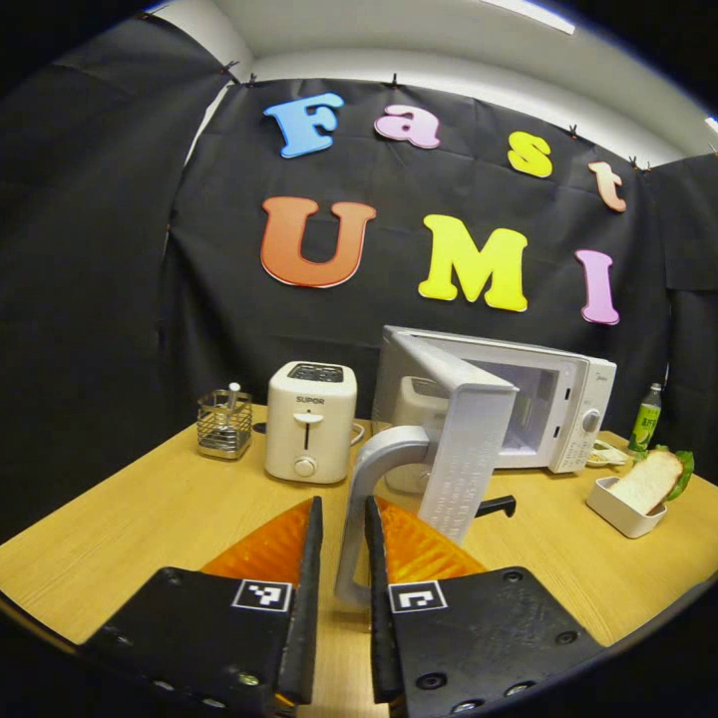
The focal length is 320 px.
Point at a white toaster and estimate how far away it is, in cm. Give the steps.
Location: (310, 387)
Endpoints: (267, 418), (352, 426)
Size in pixels = √((352 - 267)² + (426 - 418)²) = 85 px
Real size ≈ 11.1 cm
Depth = focal length · real size / size in pixels = 320 · 11.1 / 85 = 41.8 cm
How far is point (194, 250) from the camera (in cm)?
73.0
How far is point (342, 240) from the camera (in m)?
0.790
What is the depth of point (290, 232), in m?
0.771
